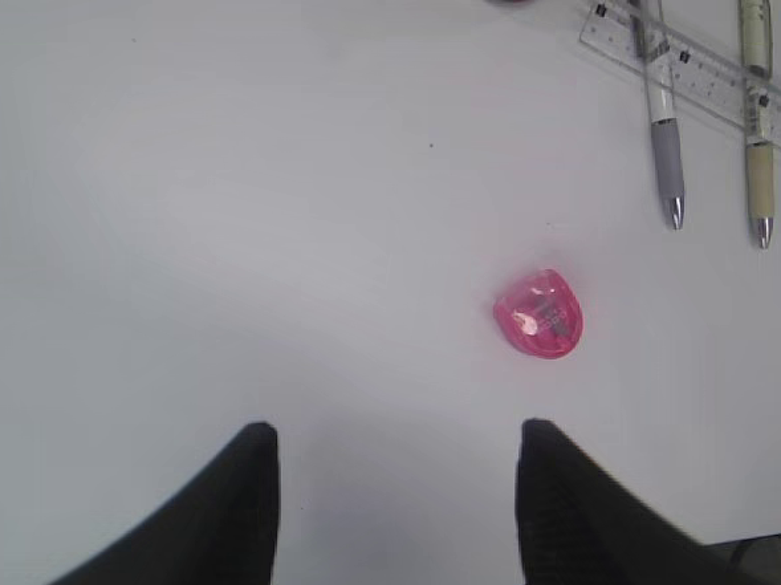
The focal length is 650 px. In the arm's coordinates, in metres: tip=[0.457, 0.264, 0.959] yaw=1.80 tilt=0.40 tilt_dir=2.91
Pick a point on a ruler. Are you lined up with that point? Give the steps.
Ruler: pixel (714, 82)
Where the gripper would land: (318, 357)
Error right in the image ≈ 0.206 m
Error up in the image ≈ 0.142 m
Image right, in the arm's axes = (cos(yaw), sin(yaw)) = (cos(1.80), sin(1.80)) = (-0.227, 0.974)
Image up, in the arm's axes = (-sin(yaw), cos(yaw)) = (-0.974, -0.227)
Move = error right · image right + error up · image up = 0.206 · (-0.227, 0.974) + 0.142 · (-0.974, -0.227) = (-0.185, 0.168) m
Target = tip + move = (0.457, 0.264) + (-0.185, 0.168) = (0.272, 0.432) m
Length of the move = √((-0.185)² + 0.168²) = 0.250 m
Lined up (within 0.02 m)? 0.250 ≥ 0.02, so no
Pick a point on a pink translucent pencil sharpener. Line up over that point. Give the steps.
Pink translucent pencil sharpener: pixel (537, 315)
Where the gripper would land: (318, 357)
Error right in the image ≈ 0.105 m
Error up in the image ≈ 0.022 m
Image right, in the arm's axes = (cos(yaw), sin(yaw)) = (cos(1.80), sin(1.80)) = (-0.227, 0.974)
Image up, in the arm's axes = (-sin(yaw), cos(yaw)) = (-0.974, -0.227)
Move = error right · image right + error up · image up = 0.105 · (-0.227, 0.974) + 0.022 · (-0.974, -0.227) = (-0.045, 0.097) m
Target = tip + move = (0.457, 0.264) + (-0.045, 0.097) = (0.412, 0.361) m
Length of the move = √((-0.045)² + 0.097²) = 0.107 m
Already lined up (within 0.02 m)? 0.107 ≥ 0.02, so no
